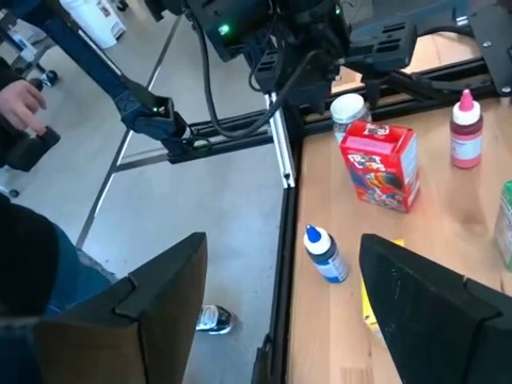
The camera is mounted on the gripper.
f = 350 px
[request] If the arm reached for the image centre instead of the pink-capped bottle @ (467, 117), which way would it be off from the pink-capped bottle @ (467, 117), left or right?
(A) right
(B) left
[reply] B
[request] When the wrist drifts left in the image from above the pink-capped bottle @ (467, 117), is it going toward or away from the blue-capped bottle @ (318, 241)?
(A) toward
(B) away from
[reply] A
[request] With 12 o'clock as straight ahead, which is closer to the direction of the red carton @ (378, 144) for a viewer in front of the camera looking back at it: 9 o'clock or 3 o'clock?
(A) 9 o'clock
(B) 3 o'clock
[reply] A
